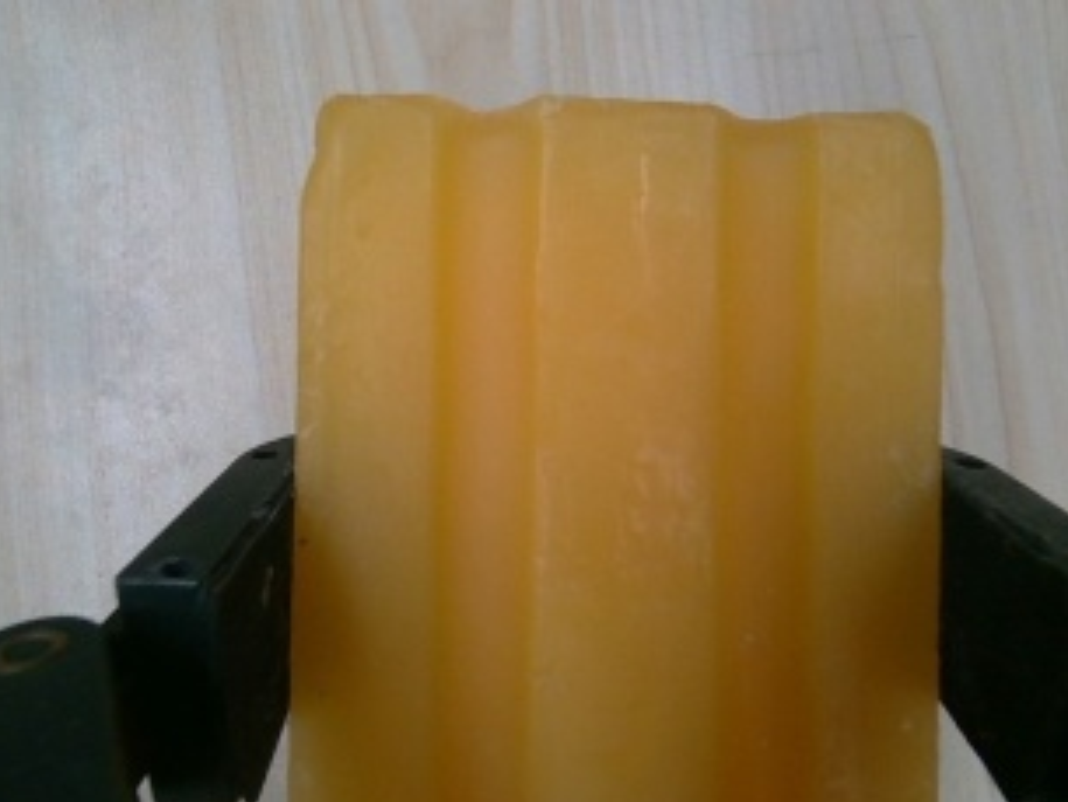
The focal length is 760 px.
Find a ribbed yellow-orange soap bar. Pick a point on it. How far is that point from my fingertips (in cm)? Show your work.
Where the fingertips would meet: pixel (587, 464), depth ≈ 11.2 cm
Ribbed yellow-orange soap bar: pixel (621, 457), depth ≈ 7.6 cm
Ahead = object depth - fingertip depth = 7.6 - 11.2 = -3.6 cm
Right of the fingertips ≈ 0.1 cm
Down from the fingertips ≈ -0.3 cm
Total distance = √(ahead² + right² + down²) = √((-3.6)² + 0.1² + (-0.3)²) = 3.6 cm
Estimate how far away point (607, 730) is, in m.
0.075
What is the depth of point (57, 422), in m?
0.174
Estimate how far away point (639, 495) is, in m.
0.076
